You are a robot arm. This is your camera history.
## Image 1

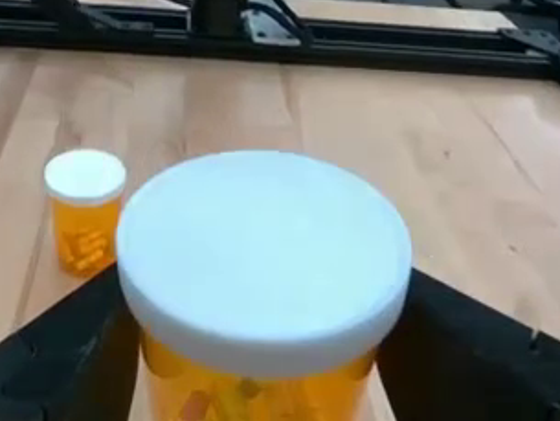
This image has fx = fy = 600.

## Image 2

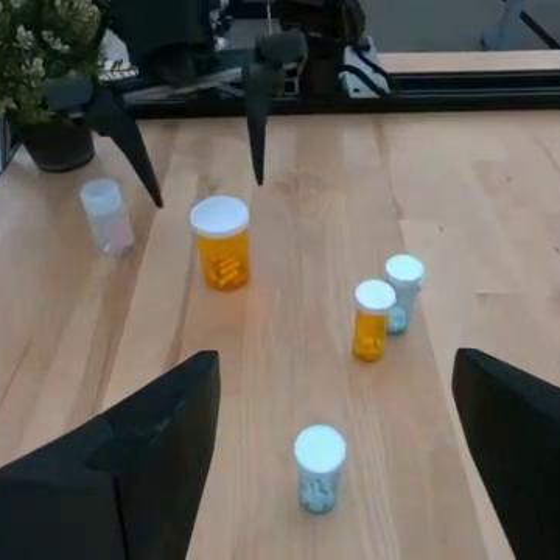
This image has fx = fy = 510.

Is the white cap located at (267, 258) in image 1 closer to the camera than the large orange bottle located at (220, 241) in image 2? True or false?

true

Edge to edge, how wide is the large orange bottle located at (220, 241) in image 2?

4.0 centimetres

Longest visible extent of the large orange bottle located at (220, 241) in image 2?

7.6 centimetres

